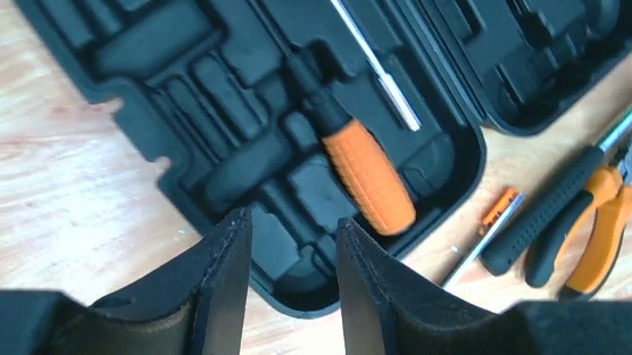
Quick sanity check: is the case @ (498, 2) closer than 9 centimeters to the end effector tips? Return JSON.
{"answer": false}
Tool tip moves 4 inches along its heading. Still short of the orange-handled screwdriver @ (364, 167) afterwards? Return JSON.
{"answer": false}
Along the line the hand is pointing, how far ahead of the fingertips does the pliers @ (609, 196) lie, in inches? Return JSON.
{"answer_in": 3.6}
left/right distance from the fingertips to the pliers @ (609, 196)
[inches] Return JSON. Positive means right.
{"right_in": 7.9}
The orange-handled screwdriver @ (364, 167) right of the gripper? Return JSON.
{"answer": true}
